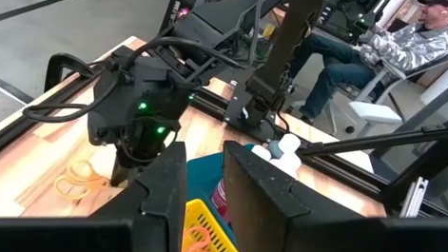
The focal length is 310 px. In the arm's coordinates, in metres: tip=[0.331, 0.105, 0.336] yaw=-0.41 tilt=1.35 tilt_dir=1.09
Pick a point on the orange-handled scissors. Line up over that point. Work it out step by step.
Orange-handled scissors: pixel (79, 181)
Going straight down, the gripper lands: below the image
Gap right in the image: about -0.068 m
Gap up in the image: about 0.255 m
Image right, in the arm's axes = (cos(yaw), sin(yaw)) = (cos(-0.41), sin(-0.41)) = (0.917, -0.399)
Image up, in the arm's axes = (-sin(yaw), cos(yaw)) = (0.399, 0.917)
Move = gap right * image right + gap up * image up = -0.068 * (0.917, -0.399) + 0.255 * (0.399, 0.917) = (0.039, 0.261) m
Target = tip + move = (0.331, 0.105) + (0.039, 0.261) = (0.370, 0.366) m
Length of the move = sqrt(0.039^2 + 0.261^2) = 0.264 m
Lined up to begin with (within 0.02 m)? 0.264 >= 0.02, so no
